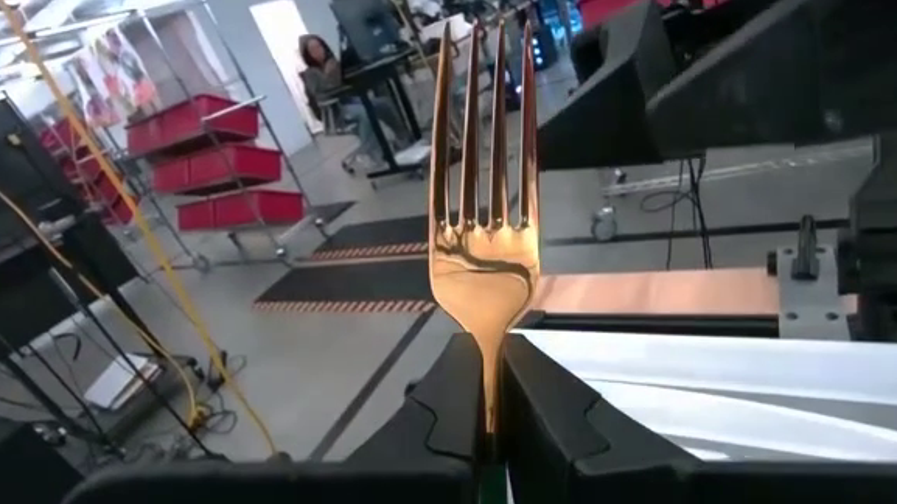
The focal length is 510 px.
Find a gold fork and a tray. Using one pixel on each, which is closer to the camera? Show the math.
Gold fork: at (482, 255), depth: about 11.0 cm
Tray: at (223, 212), depth: about 361.5 cm
Comparison: 11.0 < 361.5
Closer to the camera: gold fork
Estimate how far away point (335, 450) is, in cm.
180.1
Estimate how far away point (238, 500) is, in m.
0.03
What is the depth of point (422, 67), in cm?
444.4
